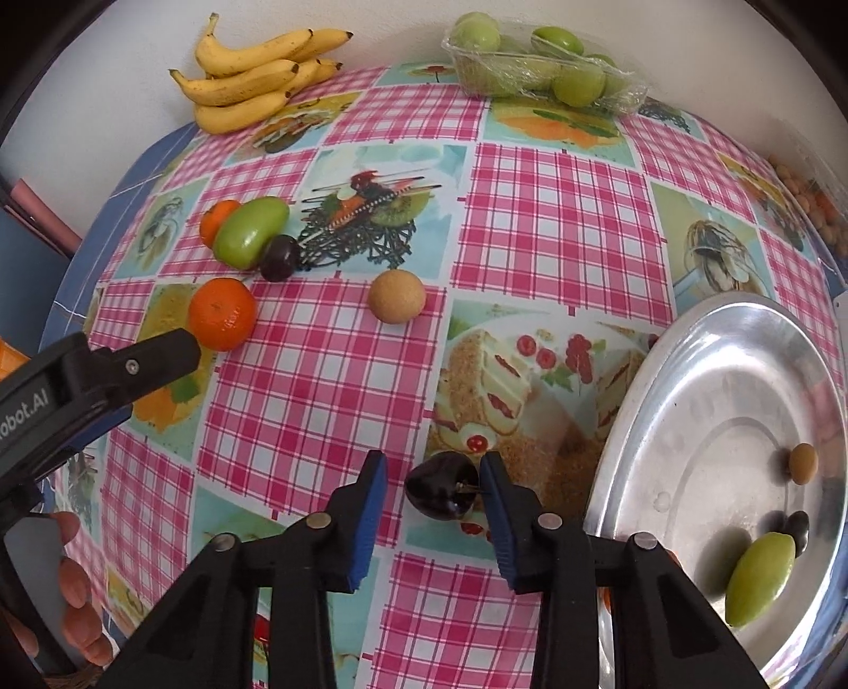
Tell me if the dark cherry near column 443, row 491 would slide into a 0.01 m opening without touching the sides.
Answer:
No.
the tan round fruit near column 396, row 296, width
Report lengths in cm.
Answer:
2.6 cm, roughly.
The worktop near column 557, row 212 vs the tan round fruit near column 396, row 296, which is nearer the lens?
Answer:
That would be the tan round fruit.
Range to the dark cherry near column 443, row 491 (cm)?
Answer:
That's 11.2 cm.
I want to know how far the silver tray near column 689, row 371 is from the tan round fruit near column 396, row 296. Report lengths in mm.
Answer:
About 147 mm.
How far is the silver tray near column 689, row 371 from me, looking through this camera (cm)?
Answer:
It's about 12.4 cm away.
